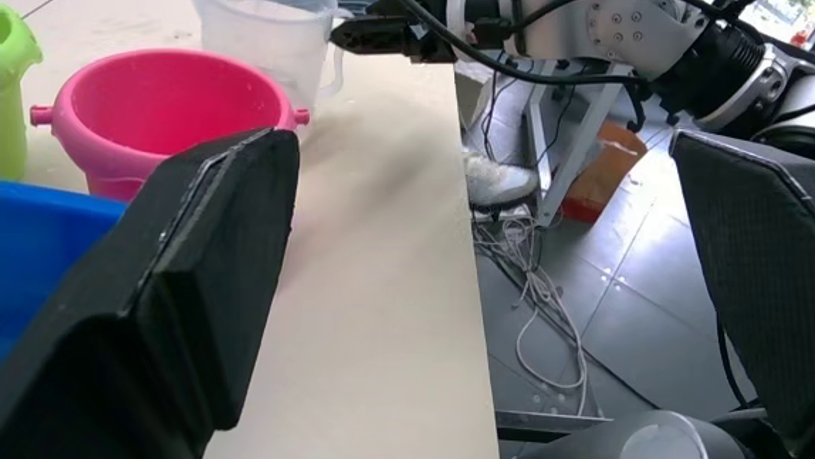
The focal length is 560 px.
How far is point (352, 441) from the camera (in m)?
0.26
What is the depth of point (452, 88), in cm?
58.9
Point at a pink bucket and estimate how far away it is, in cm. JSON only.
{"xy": [134, 110], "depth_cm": 29.4}
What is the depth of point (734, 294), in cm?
8.1
